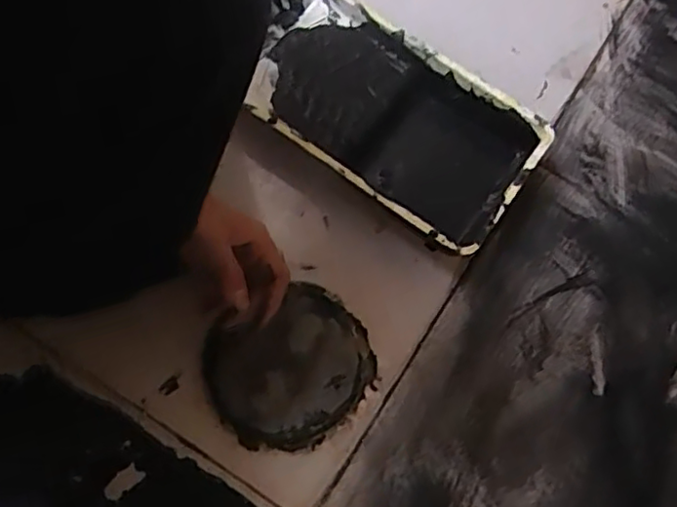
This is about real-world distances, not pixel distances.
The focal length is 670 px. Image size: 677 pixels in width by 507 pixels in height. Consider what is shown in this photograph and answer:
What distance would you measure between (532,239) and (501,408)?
0.170 m

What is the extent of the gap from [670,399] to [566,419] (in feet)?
0.326

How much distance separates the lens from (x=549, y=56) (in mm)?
735

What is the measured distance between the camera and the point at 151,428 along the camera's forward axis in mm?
600

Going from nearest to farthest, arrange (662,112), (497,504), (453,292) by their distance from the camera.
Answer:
(497,504) → (453,292) → (662,112)

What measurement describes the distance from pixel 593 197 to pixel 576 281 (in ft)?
0.314

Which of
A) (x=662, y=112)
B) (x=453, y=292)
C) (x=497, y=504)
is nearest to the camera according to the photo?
(x=497, y=504)

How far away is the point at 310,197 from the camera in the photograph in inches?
26.27

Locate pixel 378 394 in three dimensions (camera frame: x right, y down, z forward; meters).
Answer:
(0.037, 0.129, 0.616)

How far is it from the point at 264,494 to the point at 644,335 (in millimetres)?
380

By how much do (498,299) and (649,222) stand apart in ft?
0.600

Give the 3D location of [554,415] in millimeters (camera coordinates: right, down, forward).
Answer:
(197, 148, 613)

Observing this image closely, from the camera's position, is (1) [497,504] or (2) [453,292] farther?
(2) [453,292]

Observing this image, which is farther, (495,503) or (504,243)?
(504,243)

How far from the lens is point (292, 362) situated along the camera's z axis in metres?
0.594

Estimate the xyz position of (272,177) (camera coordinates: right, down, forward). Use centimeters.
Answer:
(-6.5, -7.5, 66.3)

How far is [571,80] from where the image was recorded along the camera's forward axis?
0.730 metres

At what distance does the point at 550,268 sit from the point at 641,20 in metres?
0.325

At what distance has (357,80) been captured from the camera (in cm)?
67.4

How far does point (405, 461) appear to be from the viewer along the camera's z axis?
60.0 cm

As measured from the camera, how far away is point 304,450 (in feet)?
1.962

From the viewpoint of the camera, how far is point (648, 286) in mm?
656

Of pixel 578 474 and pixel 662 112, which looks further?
pixel 662 112
